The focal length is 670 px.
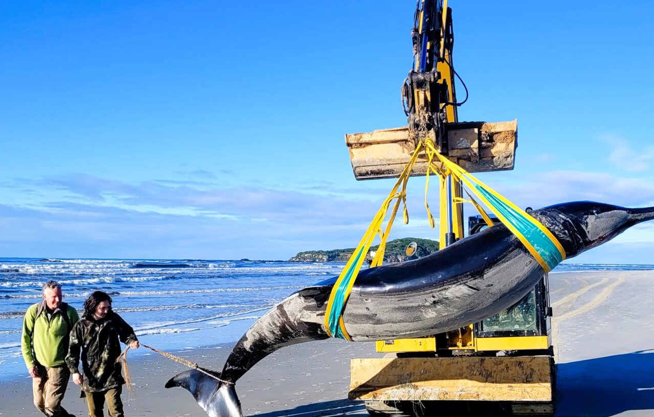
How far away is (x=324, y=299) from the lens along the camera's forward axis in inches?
216

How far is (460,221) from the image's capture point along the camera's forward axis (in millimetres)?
8629

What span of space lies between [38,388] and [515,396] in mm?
4717

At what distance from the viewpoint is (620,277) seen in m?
40.7

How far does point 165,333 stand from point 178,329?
2.27 feet

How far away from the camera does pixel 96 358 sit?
251 inches

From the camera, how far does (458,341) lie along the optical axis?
7.58 metres

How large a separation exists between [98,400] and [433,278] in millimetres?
3553

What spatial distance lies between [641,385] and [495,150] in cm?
440

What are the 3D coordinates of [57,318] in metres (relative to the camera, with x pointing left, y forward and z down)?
(2.67, 6.69, 1.10)

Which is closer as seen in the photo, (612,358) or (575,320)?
(612,358)

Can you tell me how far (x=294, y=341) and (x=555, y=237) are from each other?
232 centimetres

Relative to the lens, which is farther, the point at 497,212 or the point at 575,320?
the point at 575,320

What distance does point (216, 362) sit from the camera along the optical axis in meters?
12.3

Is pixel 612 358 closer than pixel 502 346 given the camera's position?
No

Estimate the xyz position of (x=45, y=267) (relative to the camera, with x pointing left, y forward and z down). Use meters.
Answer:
(22.43, 53.68, 4.67)

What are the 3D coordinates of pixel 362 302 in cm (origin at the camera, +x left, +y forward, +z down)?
(-27, 523, 73)

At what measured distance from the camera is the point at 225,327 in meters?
18.3

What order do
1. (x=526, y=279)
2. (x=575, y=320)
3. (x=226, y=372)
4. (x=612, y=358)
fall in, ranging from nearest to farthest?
(x=526, y=279)
(x=226, y=372)
(x=612, y=358)
(x=575, y=320)

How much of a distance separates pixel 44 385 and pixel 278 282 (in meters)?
35.7

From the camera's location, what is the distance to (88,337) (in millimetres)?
6413

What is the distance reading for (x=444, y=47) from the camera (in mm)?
7809

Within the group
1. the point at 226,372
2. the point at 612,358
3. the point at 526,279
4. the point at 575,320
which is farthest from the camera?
the point at 575,320
